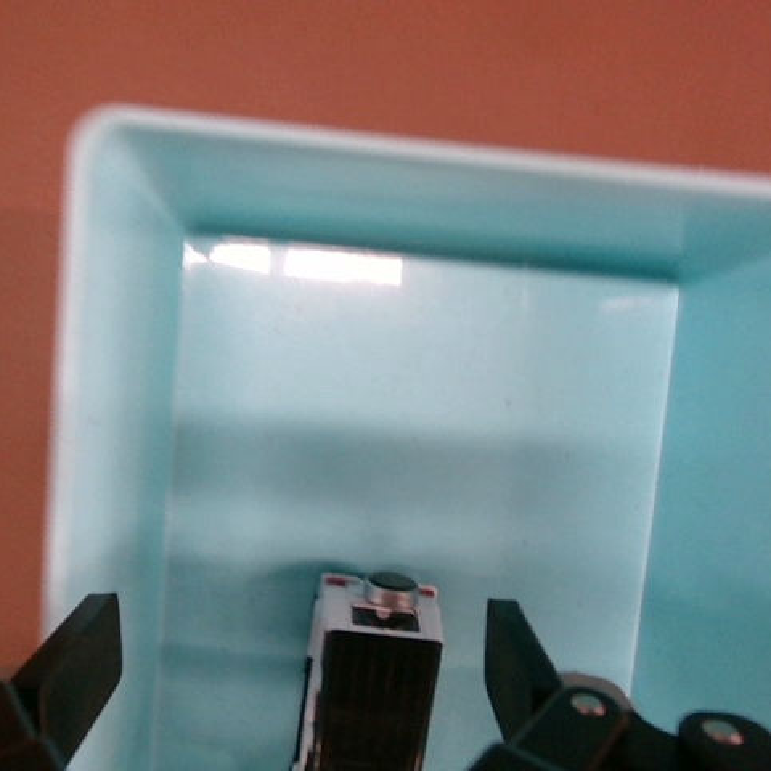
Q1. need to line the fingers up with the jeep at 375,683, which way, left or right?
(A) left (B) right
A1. (B) right

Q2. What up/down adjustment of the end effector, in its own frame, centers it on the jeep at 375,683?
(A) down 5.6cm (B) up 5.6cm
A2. (A) down 5.6cm

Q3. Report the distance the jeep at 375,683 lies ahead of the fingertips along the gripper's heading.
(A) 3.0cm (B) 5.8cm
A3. (B) 5.8cm

